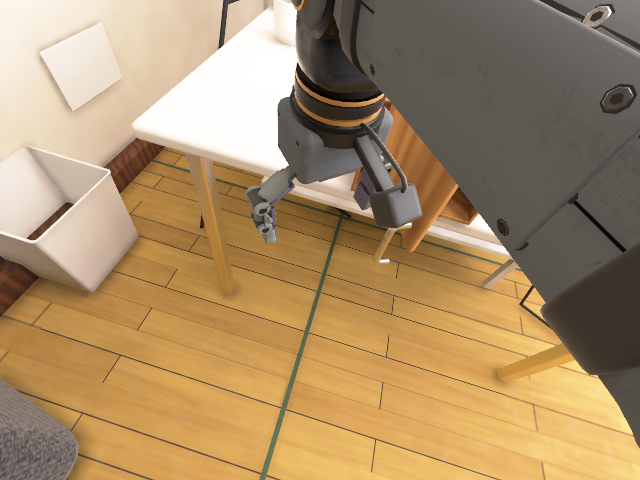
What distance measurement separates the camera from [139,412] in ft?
2.939

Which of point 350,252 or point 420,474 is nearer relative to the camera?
point 420,474

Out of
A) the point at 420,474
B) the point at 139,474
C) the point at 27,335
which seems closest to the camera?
the point at 139,474

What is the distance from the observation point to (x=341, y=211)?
1463 millimetres

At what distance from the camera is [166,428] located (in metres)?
0.883

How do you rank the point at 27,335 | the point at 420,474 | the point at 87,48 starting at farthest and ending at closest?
the point at 87,48
the point at 27,335
the point at 420,474

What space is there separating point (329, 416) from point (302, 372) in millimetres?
156

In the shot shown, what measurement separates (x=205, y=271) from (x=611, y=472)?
1.533 m

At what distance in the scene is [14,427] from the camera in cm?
60.3

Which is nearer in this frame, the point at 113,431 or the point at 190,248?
the point at 113,431

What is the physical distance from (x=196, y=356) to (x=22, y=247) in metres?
0.583

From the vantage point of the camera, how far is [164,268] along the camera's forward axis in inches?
46.18

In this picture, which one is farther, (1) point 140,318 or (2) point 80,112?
(2) point 80,112

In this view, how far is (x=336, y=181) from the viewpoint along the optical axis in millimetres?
511

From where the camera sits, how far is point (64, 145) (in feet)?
3.672

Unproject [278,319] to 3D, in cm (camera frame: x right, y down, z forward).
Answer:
(-15.3, 29.2, 111.8)

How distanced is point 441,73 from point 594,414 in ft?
4.992

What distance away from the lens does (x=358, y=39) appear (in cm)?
12.0

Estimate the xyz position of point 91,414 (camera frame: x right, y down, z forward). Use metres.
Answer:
(-0.659, 0.503, 0.877)

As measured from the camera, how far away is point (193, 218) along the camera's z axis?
1329 mm

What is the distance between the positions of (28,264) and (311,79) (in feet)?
4.105

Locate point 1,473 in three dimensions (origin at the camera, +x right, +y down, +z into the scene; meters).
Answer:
(-0.583, 0.428, 0.558)

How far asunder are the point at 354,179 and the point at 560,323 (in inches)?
17.02
